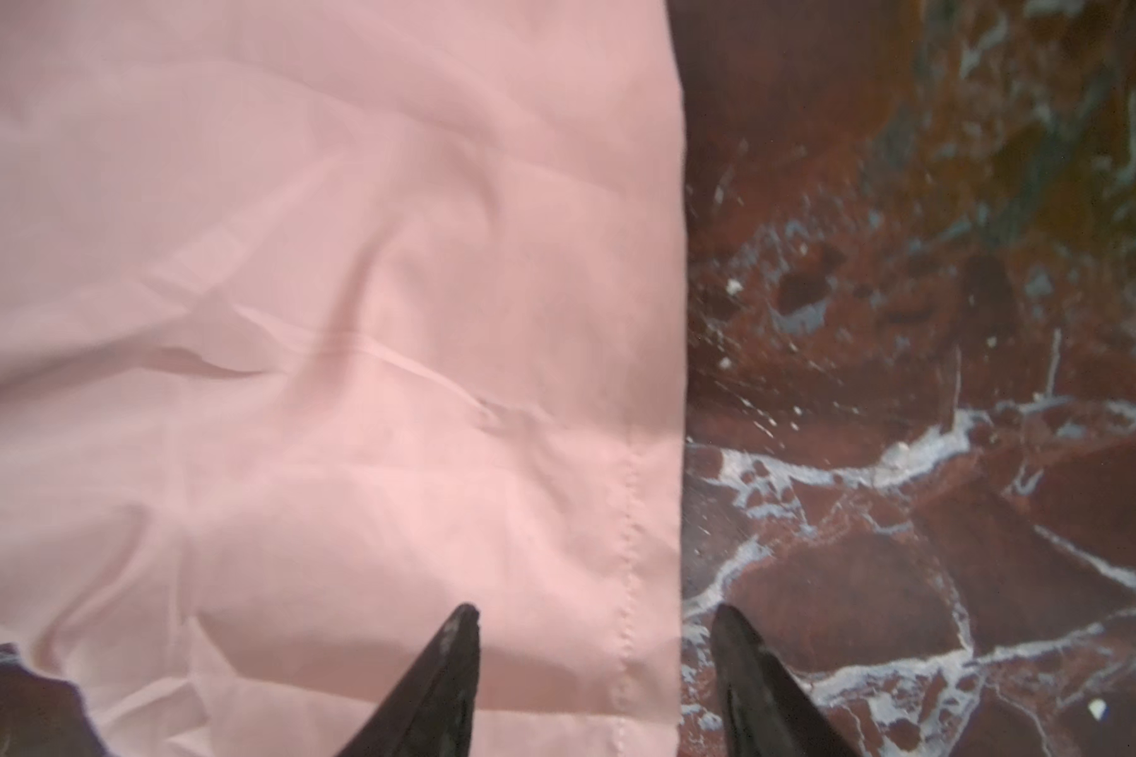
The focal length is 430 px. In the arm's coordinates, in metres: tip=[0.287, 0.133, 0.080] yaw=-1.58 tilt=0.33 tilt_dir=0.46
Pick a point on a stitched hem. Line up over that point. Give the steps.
Stitched hem: at (630, 524)
Going straight down, the gripper lands at: (615, 489)
Offset right in the picture ≈ 0.006 m
Offset up in the picture ≈ -0.013 m
Picture right, in the arm's axes = (cos(yaw), sin(yaw)) = (cos(-1.58), sin(-1.58)) = (-0.009, -1.000)
Picture up, in the arm's axes = (-sin(yaw), cos(yaw)) = (1.000, -0.009)
Move = offset right × picture right + offset up × picture up = 0.006 × (-0.009, -1.000) + (-0.013) × (1.000, -0.009) = (-0.013, -0.006) m
Target = tip + move = (0.287, 0.133) + (-0.013, -0.006) = (0.274, 0.127) m
Length of the move = √((-0.013)² + (-0.006)²) = 0.014 m
Lined up to begin with (within 0.02 m)? 0.014 < 0.02, so yes
